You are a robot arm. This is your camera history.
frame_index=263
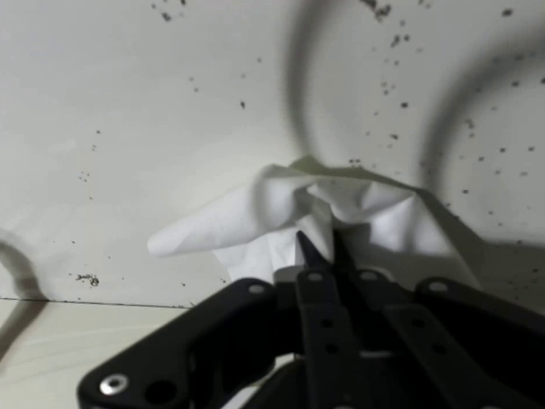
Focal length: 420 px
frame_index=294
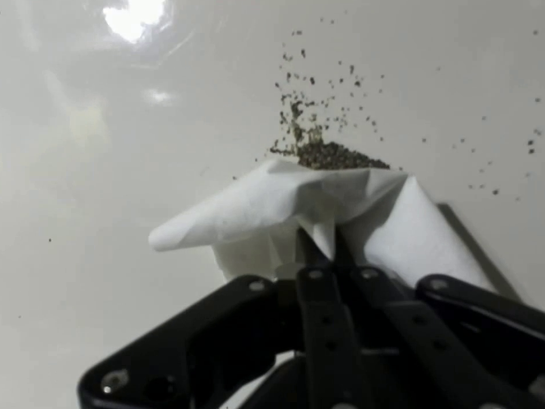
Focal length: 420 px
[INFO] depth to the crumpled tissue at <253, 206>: 15.2 cm
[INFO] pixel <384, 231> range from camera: 16.0 cm
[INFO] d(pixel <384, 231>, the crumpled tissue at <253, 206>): 5.0 cm
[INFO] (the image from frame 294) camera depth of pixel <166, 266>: 19.5 cm
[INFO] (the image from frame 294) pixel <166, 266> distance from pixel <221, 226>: 5.3 cm
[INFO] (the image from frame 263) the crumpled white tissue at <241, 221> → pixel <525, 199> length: 9.4 cm
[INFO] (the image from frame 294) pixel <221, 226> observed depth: 15.7 cm
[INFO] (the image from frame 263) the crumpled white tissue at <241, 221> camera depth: 15.2 cm
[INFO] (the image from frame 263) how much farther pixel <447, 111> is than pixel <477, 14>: 2.1 cm
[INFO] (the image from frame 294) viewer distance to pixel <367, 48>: 16.9 cm
